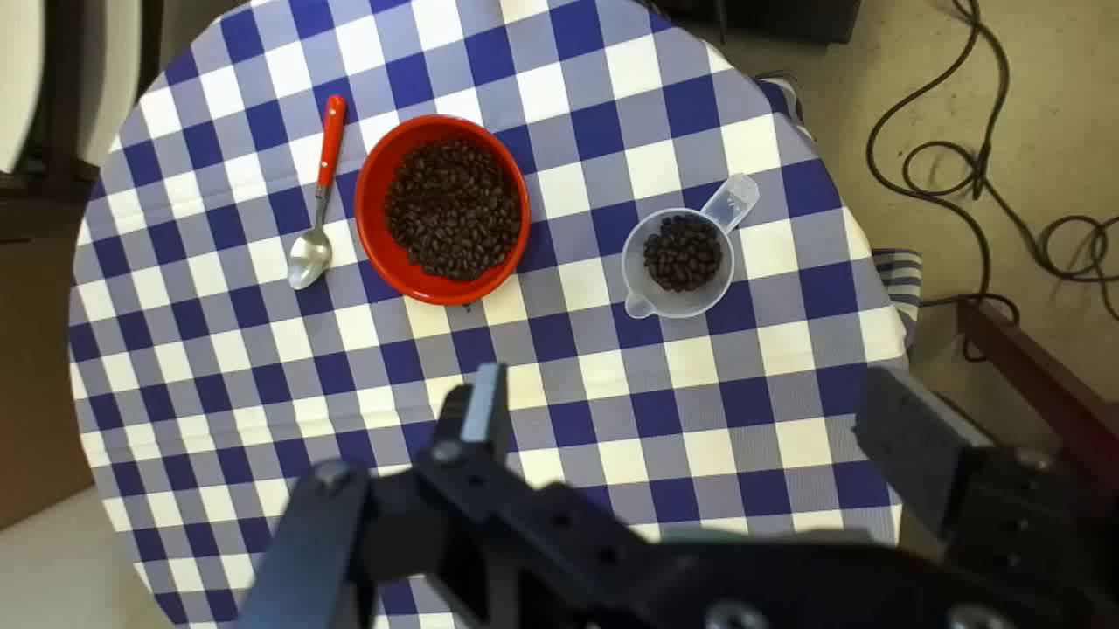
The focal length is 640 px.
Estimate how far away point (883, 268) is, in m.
0.671
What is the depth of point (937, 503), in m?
0.130
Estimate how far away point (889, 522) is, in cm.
55.3
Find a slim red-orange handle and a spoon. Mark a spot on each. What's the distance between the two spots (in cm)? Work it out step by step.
Slim red-orange handle: at (336, 103), depth ~ 60.6 cm
Spoon: at (309, 259), depth ~ 65.0 cm
Offset in the image plane ~ 14.9 cm
Depth offset = 65.0 - 60.6 = 4.4 cm
Straight-line distance = sqrt(offset in the image plane**2 + depth offset**2) = sqrt(14.9**2 + 4.4**2) = 15.5 cm
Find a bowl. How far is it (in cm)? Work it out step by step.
Pixel: (433, 289)
Opposite edges: (442, 115), (442, 304)
Size in pixels = 304 - 115 = 189 px
Real size ~ 16.0 cm
Depth = focal length * real size / size in pixels = 640 * 16.0 / 189 = 54.2 cm
